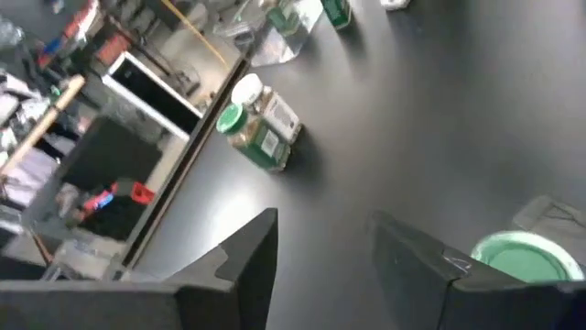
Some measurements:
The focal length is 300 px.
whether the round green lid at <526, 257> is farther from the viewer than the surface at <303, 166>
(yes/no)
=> no
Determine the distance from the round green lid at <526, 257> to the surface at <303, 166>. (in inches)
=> 11.6 inches
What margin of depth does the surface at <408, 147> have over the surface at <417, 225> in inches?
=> 1.9 inches
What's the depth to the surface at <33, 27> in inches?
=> 100.6 inches
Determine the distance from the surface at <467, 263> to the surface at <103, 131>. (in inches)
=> 111.7 inches
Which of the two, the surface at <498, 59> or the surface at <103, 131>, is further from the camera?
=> the surface at <103, 131>
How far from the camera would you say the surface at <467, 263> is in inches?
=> 2.5 inches
